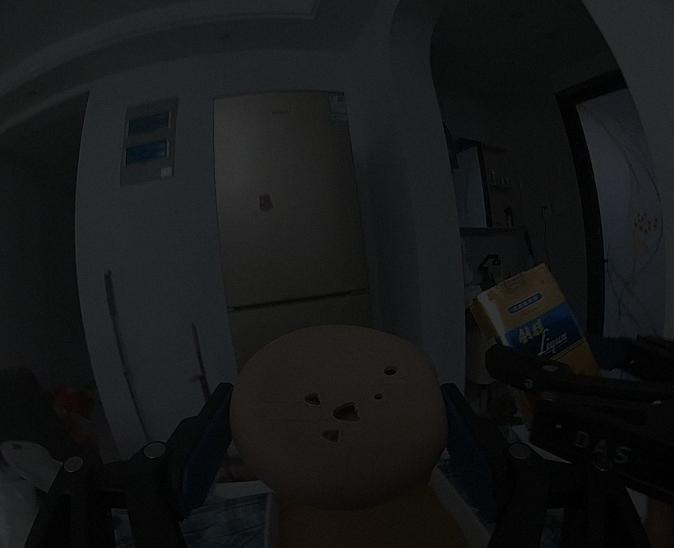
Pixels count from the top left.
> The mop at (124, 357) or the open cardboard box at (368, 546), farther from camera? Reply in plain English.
It's the mop.
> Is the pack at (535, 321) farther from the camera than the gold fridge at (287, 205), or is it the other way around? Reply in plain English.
Looks like the gold fridge.
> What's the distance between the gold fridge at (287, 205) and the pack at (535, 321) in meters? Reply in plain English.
~1.02 metres
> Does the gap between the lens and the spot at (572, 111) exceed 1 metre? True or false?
True
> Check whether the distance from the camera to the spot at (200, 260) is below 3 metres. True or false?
True
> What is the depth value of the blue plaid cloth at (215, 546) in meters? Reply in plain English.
The blue plaid cloth at (215, 546) sits about 0.26 metres away.
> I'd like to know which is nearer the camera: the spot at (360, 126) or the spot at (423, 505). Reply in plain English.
It's the spot at (423, 505).
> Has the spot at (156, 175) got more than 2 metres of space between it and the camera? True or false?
False
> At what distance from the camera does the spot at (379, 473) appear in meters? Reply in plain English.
0.08 metres or so.
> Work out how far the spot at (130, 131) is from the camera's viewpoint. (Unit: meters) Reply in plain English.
Close to 1.37 metres.
